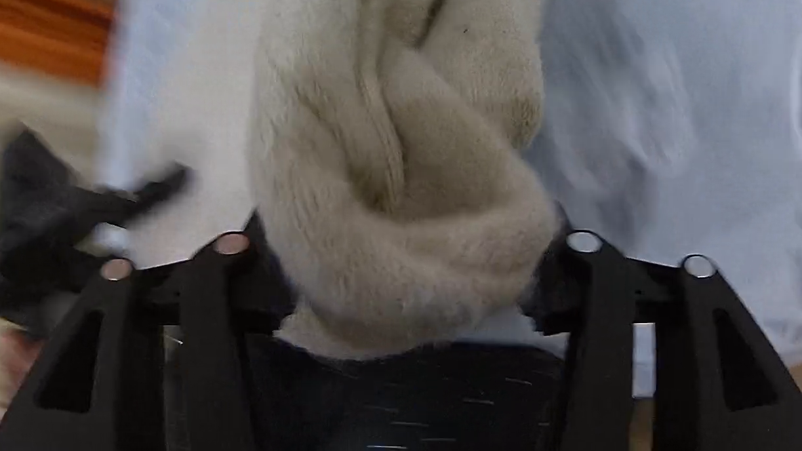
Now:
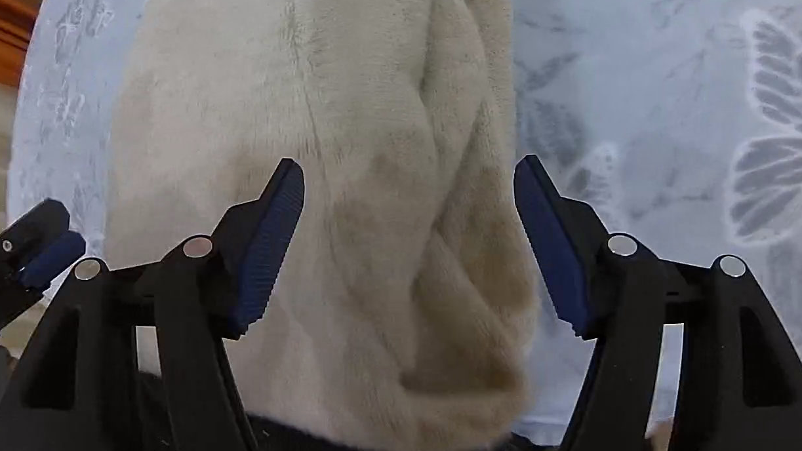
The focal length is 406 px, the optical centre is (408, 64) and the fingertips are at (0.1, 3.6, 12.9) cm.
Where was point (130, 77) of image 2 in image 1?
[200, 44]
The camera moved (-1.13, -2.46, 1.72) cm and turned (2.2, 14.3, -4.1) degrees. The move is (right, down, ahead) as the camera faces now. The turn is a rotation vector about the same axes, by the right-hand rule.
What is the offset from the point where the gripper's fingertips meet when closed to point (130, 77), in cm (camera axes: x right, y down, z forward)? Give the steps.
Match in image 1: (200, 44)
Lens distortion: too large to triangulate
Estimated depth ≈ 22.8 cm
Right of the camera ≈ -18.9 cm
Down from the camera ≈ 0.9 cm
From the fingertips = (right, down, depth) − fingertips = (-18.9, 0.9, 22.8) − (0.1, 3.6, 12.9) = (-19.0, -2.7, 9.9) cm
If I closed now, would that point be between the fingertips? no
